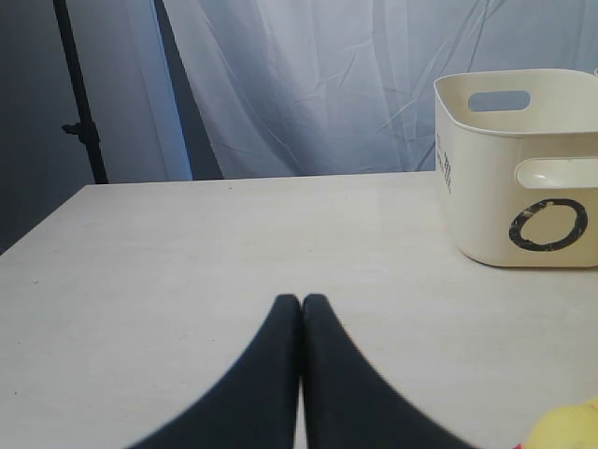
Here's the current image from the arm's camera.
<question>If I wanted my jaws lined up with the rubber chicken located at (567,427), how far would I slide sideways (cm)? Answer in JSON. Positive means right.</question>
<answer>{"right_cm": 13.7}</answer>
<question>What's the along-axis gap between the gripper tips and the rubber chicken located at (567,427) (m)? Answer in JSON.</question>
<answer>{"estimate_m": 0.081}</answer>
